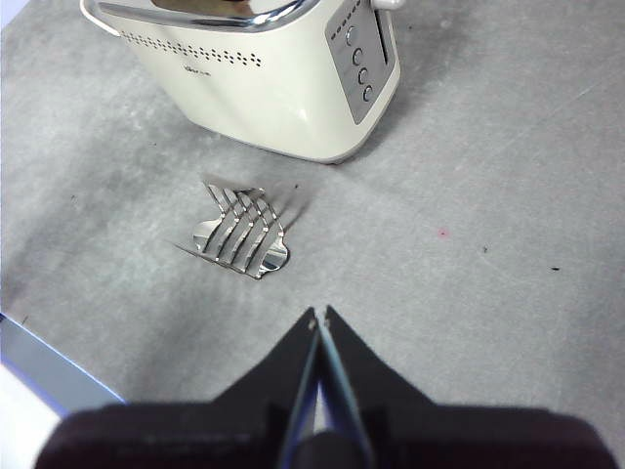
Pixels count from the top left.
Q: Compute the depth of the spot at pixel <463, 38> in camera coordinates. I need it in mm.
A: Approx. 479 mm.
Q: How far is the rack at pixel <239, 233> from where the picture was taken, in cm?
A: Approx. 44.6 cm.
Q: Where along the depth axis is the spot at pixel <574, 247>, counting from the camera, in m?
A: Approx. 0.343 m.
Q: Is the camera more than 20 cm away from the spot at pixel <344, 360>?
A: No.
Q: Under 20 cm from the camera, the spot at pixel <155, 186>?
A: No.
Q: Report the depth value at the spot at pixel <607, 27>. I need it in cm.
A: Approx. 42.9 cm.
